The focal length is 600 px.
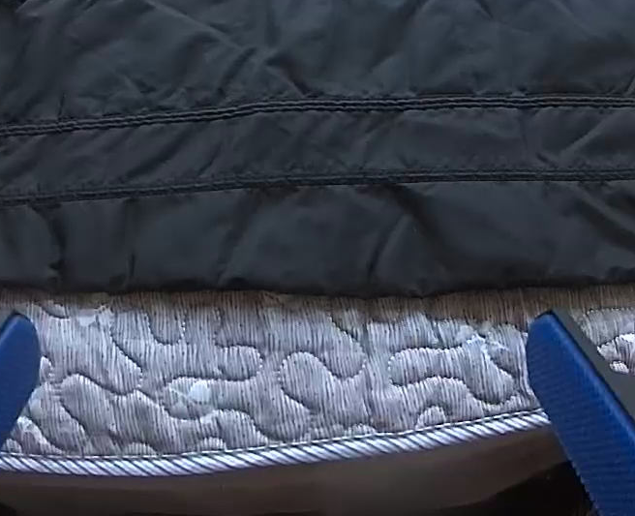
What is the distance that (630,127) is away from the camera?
300mm

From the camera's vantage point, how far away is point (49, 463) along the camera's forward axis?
25.4 centimetres

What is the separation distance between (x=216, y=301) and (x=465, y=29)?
20.1 centimetres

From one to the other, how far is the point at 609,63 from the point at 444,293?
0.561 feet

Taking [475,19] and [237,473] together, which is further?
[475,19]

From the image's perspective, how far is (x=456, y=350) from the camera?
27.6 centimetres

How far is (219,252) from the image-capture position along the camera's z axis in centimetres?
27.9

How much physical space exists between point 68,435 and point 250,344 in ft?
0.321

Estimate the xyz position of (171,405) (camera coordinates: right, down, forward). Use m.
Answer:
(-0.065, 0.069, 0.264)

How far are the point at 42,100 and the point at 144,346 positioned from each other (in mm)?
150

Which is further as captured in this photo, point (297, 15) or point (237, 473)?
point (297, 15)

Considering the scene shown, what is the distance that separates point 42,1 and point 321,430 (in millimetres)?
294

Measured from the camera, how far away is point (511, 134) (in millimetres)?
298

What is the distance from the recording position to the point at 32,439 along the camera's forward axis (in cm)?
25.5

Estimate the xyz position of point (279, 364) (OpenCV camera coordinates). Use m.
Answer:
(-0.017, 0.049, 0.272)

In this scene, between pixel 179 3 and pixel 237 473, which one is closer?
pixel 237 473

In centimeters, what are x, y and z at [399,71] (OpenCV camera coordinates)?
(4.5, -9.9, 30.7)

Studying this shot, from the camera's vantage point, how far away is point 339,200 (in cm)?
28.7

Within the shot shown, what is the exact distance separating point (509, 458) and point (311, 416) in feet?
0.352

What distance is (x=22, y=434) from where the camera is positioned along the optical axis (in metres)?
0.254

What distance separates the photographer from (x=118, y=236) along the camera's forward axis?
0.915ft
